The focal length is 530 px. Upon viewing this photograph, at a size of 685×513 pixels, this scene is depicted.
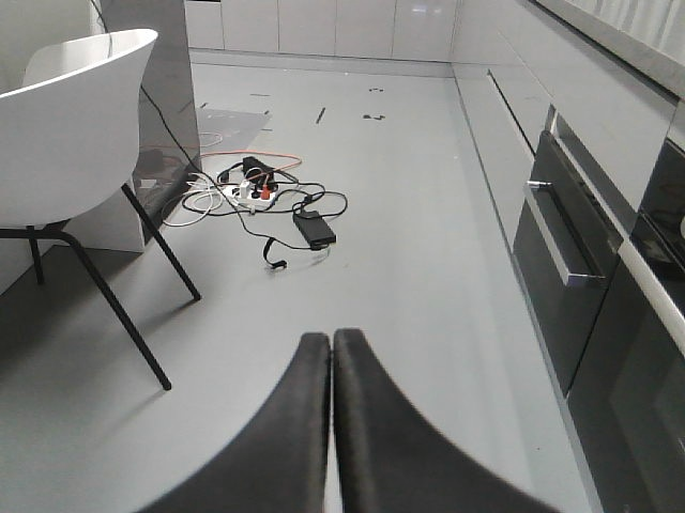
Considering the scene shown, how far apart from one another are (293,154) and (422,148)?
65.5cm

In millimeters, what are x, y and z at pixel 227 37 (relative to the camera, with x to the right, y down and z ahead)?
(-746, -1425, 3884)

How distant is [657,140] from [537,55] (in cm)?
83.2

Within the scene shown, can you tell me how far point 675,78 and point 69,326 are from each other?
4.893 feet

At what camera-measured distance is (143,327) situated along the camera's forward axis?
148.2 centimetres

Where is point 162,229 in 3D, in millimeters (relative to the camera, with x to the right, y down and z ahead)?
(-611, -13, 1936)

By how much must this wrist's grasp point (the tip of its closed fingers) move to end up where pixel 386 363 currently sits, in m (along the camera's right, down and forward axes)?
(0.149, 0.314, 1.266)

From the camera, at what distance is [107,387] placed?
129.7 cm

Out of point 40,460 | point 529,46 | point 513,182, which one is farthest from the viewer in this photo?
point 513,182

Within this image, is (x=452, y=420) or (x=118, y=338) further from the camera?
(x=118, y=338)

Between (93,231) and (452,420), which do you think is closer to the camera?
(452,420)

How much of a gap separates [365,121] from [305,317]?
1.742 meters

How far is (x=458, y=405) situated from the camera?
128.0cm

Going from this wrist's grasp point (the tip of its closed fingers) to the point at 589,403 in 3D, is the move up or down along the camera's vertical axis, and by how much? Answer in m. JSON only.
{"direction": "down", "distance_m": 0.316}

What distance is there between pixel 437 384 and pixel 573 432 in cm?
31.5

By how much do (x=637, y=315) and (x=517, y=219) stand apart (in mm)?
863

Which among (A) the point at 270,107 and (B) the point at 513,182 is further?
(A) the point at 270,107

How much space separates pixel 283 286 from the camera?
5.437ft

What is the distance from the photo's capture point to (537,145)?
1.497 meters

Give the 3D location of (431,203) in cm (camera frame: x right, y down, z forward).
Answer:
(42.0, -12.0, 217.5)

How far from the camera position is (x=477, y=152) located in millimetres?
2607

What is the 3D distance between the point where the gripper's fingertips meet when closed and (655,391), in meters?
0.892

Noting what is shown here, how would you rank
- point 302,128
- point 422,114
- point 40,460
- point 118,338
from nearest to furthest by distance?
point 40,460 → point 118,338 → point 302,128 → point 422,114

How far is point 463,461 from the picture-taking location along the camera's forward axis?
0.225 feet

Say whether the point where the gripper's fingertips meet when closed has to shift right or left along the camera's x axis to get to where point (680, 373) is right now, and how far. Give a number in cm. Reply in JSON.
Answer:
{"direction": "right", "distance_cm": 49.7}

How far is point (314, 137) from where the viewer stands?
2796 mm

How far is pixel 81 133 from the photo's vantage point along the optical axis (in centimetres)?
97.6
